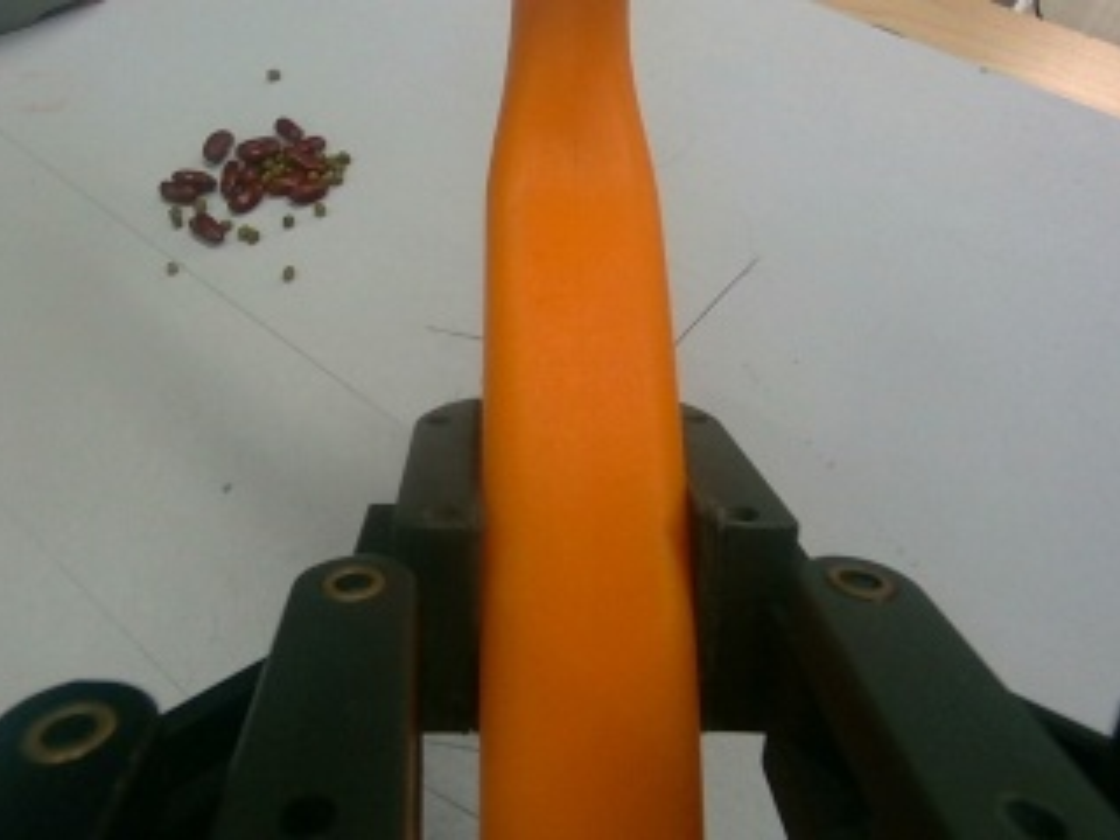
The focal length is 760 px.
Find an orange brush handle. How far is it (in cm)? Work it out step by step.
Pixel: (589, 439)
Edges: (482, 423), (682, 417)
Apparent size = √((682 - 482)² + (423 - 417)²) = 200 px
Actual size ≈ 2.4 cm
Distance from the camera = focal length · actual size / apparent size = 760 · 2.4 / 200 = 9.1 cm
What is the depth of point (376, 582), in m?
0.072
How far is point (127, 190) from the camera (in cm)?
28.2
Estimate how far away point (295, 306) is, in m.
0.253
